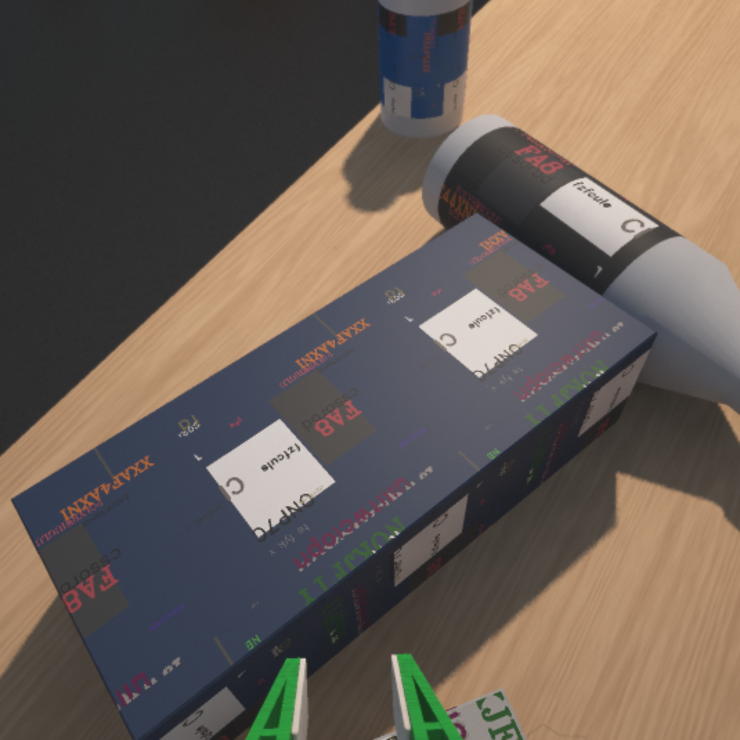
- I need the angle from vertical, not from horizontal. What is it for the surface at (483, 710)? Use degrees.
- 90°
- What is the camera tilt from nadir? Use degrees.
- 38°
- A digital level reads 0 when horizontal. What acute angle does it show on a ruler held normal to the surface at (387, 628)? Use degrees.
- 90°
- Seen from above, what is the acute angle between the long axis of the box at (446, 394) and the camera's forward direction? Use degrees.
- 53°
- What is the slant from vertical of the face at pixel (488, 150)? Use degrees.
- 72°
